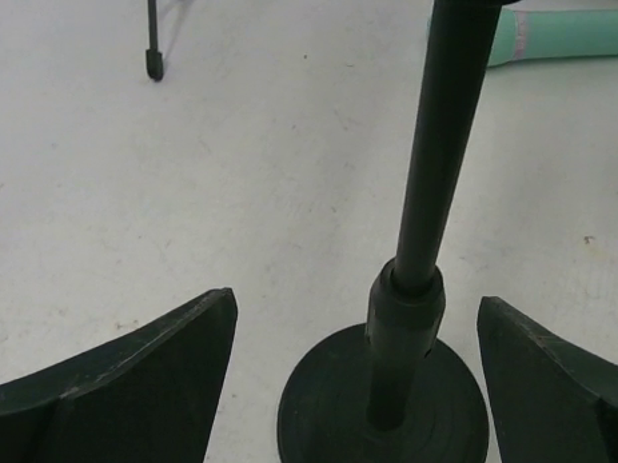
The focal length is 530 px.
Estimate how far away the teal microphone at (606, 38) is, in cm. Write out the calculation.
Real size ≈ 3.3 cm
Edges: (604, 11), (608, 55)
Apparent size = √((608 − 604)² + (55 − 11)²) = 44 px
Depth = focal length × real size ÷ apparent size = 530 × 3.3 ÷ 44 = 39.8 cm
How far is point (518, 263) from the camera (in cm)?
33.0
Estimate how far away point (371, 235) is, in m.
0.341
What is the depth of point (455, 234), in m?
0.341
